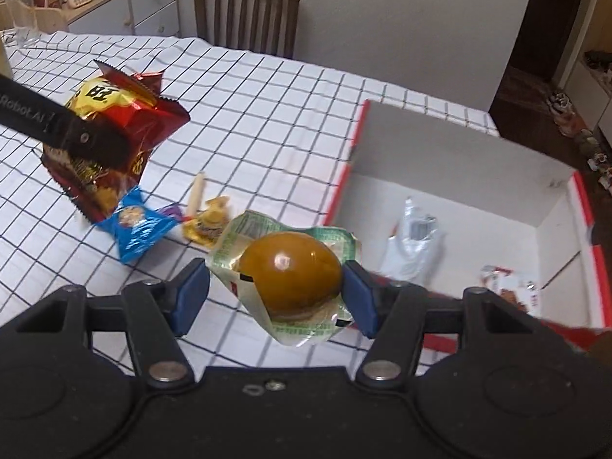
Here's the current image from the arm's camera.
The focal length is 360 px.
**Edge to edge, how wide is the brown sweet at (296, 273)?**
Approximately 3.0 centimeters

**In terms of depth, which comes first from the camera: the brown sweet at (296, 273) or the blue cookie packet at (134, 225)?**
The brown sweet

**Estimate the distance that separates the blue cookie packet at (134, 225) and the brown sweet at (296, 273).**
Approximately 26.4 centimeters

